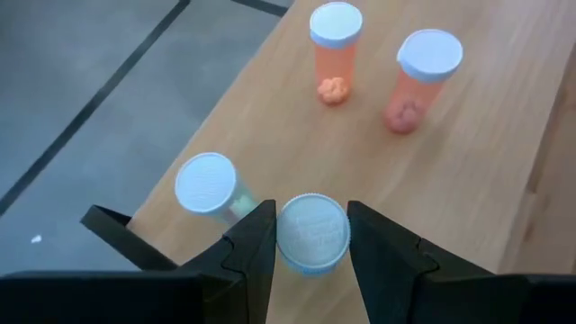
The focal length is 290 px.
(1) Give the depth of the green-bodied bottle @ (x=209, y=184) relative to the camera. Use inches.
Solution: 4.5 inches
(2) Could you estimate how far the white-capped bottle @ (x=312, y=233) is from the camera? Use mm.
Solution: 96 millimeters
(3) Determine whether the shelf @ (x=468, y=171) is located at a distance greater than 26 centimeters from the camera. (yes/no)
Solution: no
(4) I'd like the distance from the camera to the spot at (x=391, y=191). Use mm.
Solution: 171 millimeters
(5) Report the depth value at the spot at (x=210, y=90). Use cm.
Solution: 142.8 centimeters
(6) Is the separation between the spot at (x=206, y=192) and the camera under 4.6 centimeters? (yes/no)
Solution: no
